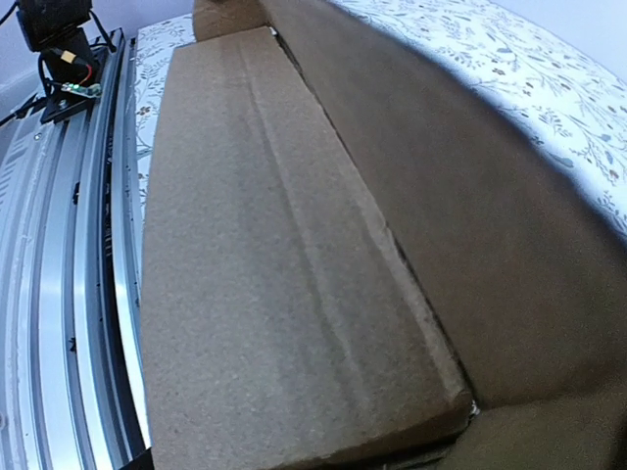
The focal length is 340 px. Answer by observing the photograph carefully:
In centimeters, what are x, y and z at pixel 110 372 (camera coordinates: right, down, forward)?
(-10.8, 7.3, 14.3)

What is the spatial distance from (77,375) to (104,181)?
0.15m

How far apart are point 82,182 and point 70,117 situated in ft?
0.44

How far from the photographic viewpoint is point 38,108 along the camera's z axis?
0.991ft

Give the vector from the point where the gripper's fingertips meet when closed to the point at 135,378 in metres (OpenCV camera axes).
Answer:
(-0.096, 0.024, 0.054)

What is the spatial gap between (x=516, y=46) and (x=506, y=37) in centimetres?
3.2

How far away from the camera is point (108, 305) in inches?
6.65

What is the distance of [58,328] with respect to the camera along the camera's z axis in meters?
0.15

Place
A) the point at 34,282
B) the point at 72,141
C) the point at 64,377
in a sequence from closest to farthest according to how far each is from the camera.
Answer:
the point at 64,377
the point at 34,282
the point at 72,141

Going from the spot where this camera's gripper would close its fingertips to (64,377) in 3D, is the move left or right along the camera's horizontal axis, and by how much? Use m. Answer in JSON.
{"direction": "left", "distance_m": 0.134}

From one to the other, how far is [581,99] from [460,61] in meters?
0.17

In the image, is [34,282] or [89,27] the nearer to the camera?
[34,282]

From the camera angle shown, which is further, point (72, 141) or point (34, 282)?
point (72, 141)

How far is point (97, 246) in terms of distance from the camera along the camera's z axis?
0.619 ft

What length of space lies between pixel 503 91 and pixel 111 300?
0.38 m

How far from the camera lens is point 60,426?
4.52 inches

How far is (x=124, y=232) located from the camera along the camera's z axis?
19.7 centimetres

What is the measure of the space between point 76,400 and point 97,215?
0.13m

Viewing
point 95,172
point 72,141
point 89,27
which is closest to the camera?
point 95,172

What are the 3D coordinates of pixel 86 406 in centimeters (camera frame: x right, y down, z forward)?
(-11.4, 8.7, 12.4)

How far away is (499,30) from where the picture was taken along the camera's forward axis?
1.358 feet

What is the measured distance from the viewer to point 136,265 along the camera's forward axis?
18.3 centimetres

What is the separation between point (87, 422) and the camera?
119 mm

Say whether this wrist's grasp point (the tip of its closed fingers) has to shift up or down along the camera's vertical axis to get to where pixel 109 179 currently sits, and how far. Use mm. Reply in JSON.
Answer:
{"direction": "up", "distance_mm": 94}

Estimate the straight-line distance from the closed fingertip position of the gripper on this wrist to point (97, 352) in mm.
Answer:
128

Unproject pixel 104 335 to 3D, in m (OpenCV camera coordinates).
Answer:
(-0.117, 0.057, 0.155)

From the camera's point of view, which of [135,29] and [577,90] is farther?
[135,29]
